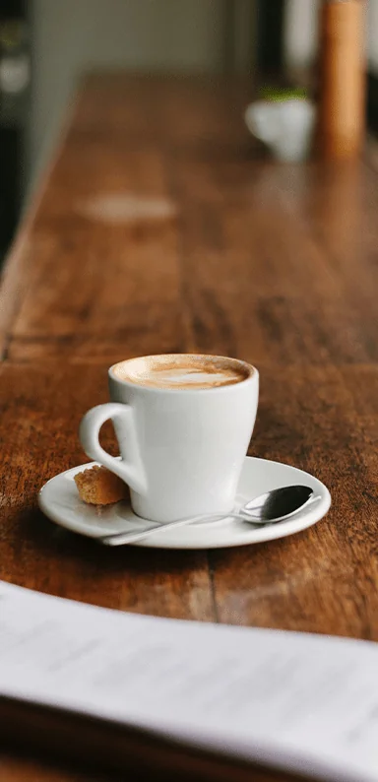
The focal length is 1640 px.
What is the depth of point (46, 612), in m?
0.76
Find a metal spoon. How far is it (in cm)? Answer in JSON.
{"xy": [249, 513], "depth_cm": 84.1}
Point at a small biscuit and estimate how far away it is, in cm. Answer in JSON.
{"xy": [99, 487], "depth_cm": 85.9}
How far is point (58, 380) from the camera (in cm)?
114.7
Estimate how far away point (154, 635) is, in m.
0.73
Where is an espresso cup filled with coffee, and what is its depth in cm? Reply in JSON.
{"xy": [176, 430], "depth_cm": 83.3}
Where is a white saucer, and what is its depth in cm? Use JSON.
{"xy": [190, 535], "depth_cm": 81.5}
